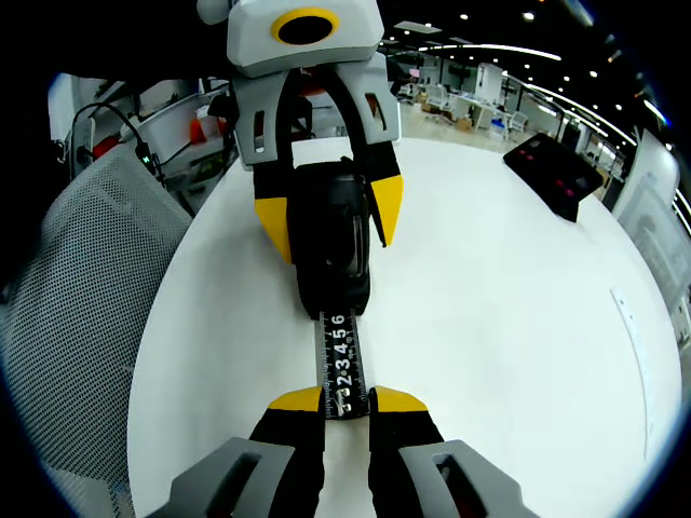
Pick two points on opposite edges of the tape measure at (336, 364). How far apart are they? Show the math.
Physical size ≈ 2.2 cm
Edge pixels: (323, 366), (361, 362)
Apparent size = sqrt((361 - 323)^2 + (366 - 362)^2) = 38 px
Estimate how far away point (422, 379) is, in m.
0.130
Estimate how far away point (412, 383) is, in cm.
12.9
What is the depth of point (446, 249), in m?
0.205
